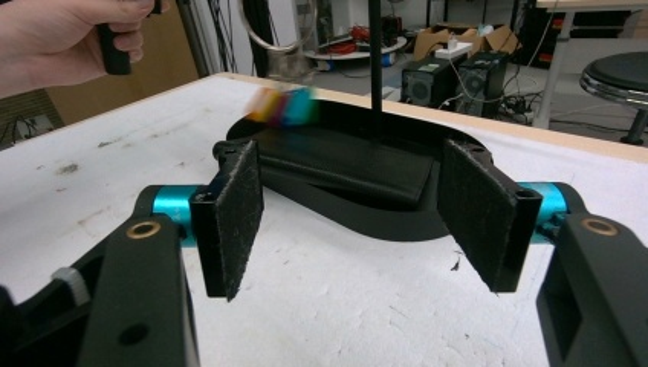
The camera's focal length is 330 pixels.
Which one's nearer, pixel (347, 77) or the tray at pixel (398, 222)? the tray at pixel (398, 222)
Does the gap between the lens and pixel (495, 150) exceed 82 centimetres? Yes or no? no
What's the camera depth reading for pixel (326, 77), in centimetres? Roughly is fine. 279 centimetres
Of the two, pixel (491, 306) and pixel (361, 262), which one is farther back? pixel (361, 262)
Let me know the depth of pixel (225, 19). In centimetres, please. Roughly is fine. 130 centimetres
